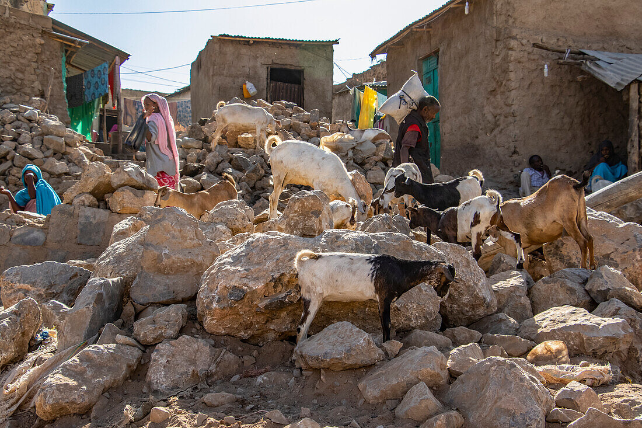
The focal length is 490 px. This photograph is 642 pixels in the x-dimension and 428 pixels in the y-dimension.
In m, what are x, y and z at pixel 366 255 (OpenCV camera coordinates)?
(0.29, 0.26, 3.10)

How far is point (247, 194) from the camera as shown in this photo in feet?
31.8

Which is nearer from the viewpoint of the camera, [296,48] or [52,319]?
[52,319]

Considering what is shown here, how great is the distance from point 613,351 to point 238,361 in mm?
2367

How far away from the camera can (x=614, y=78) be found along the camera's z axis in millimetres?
9266

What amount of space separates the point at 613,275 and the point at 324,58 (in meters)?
15.2

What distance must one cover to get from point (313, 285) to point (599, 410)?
5.30 ft

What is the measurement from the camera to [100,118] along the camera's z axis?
2116 centimetres

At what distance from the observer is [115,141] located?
50.8 ft

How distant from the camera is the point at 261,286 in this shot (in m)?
3.17

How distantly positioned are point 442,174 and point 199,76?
10.1m

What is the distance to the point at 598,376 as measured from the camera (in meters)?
2.69

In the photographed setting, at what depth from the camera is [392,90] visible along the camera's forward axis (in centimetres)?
1507

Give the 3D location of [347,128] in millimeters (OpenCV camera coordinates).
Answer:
(704, -2276, 12898)

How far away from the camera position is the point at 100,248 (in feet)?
21.3

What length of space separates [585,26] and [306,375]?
11.3 meters

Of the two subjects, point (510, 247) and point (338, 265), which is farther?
point (510, 247)

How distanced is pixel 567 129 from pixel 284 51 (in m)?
9.81

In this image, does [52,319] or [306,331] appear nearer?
[306,331]

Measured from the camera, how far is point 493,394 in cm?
230

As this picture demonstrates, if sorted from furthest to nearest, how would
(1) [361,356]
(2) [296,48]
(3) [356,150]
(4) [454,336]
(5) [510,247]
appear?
(2) [296,48], (3) [356,150], (5) [510,247], (4) [454,336], (1) [361,356]

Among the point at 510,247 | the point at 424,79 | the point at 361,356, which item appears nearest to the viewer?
the point at 361,356

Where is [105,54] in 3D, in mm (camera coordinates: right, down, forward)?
(-8170, -6037, 18422)
